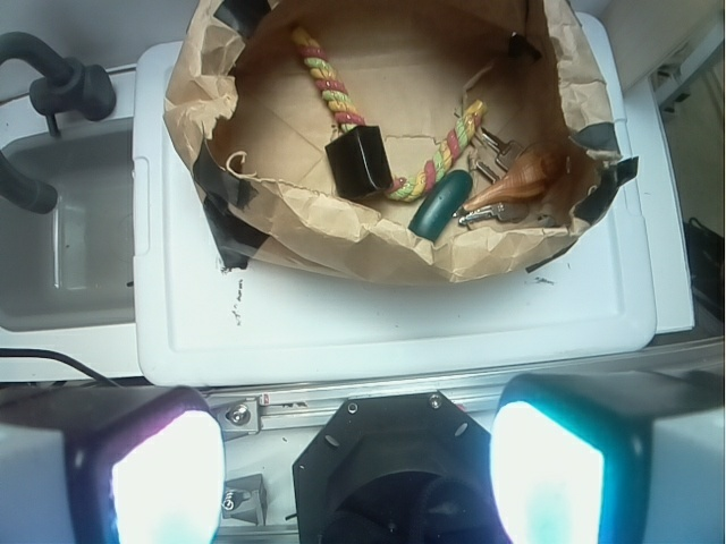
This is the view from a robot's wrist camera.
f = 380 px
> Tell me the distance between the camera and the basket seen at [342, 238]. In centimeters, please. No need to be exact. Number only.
19
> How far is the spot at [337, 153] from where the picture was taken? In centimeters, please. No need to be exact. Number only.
27
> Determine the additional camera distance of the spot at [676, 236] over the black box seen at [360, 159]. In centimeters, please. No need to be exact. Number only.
4
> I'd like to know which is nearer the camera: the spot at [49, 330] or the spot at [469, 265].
spot at [469, 265]
